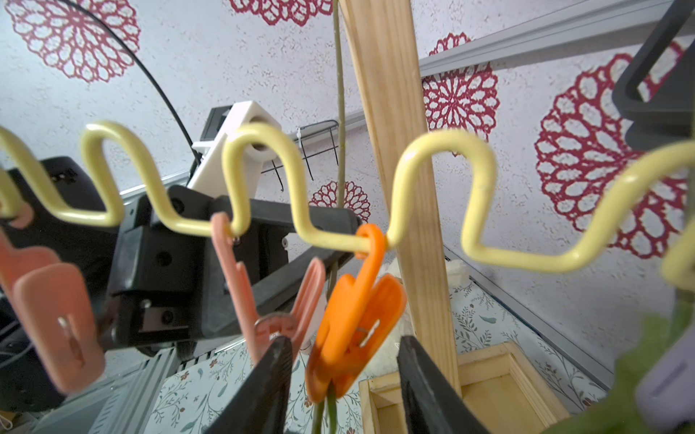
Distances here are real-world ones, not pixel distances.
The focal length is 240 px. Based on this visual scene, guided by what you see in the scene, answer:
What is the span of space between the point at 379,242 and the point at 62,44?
0.63 meters

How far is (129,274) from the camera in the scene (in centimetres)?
10.3

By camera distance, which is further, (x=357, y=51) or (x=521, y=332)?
(x=521, y=332)

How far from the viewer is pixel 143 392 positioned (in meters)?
0.53

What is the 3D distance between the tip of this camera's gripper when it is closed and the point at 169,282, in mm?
85

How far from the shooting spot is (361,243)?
75 millimetres

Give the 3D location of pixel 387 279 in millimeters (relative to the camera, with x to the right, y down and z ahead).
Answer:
(15, 21, 84)

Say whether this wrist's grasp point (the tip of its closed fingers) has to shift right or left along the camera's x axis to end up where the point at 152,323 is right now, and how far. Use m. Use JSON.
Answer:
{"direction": "left", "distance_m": 0.085}

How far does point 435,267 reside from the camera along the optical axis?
10.19 inches

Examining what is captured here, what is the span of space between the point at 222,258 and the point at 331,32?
1.791 feet

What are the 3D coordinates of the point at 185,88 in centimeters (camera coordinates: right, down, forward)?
(-30.1, -22.0, 45.8)

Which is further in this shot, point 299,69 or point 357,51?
point 299,69

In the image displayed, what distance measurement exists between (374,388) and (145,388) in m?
0.54

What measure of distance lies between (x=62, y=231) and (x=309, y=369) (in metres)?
0.14

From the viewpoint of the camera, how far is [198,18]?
1.413ft

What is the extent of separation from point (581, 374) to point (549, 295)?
0.11m

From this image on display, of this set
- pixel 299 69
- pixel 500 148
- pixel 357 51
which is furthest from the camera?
pixel 299 69

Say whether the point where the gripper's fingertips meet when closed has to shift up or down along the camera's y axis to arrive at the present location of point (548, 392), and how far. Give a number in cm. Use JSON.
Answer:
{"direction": "down", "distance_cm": 15.4}

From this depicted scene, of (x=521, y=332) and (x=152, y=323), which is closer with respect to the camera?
(x=152, y=323)

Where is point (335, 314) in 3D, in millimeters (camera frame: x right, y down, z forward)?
(-3, 34, 87)

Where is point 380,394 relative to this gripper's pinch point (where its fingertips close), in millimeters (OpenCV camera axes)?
(53, 201, 263)

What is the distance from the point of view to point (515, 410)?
32.9 cm

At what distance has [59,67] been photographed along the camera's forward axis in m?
0.40

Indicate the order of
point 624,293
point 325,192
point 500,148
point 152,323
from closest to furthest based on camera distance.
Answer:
point 152,323
point 624,293
point 500,148
point 325,192

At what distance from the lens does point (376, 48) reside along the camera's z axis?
0.18m

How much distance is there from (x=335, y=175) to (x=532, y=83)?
0.39m

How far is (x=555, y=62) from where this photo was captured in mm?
292
